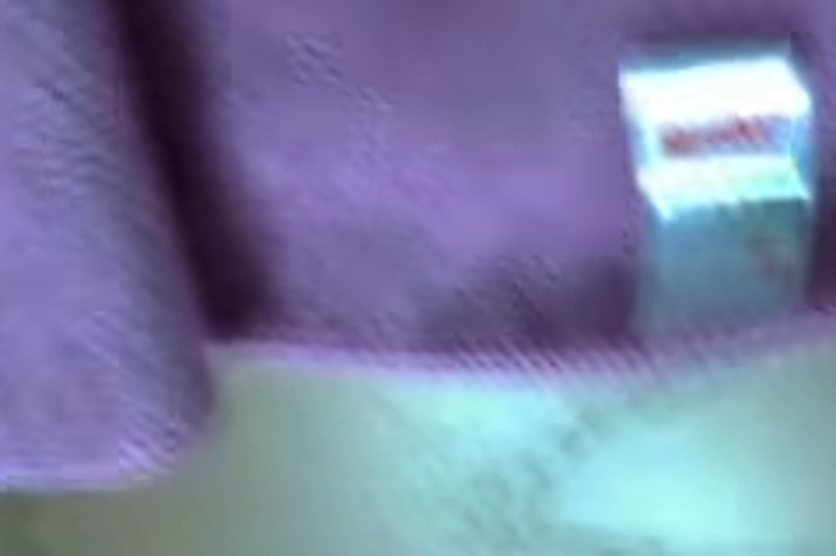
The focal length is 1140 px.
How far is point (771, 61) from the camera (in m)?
0.137
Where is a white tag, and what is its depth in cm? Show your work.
Location: (715, 159)
Edges: (711, 40), (737, 322)
Size in the image = sqrt((737 - 711)^2 + (322 - 40)^2) = 283 px
Real size ≈ 3.6 cm
Distance = focal length * real size / size in the image = 1140 * 3.6 / 283 = 14.5 cm
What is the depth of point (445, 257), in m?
0.158
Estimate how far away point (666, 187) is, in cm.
14.7
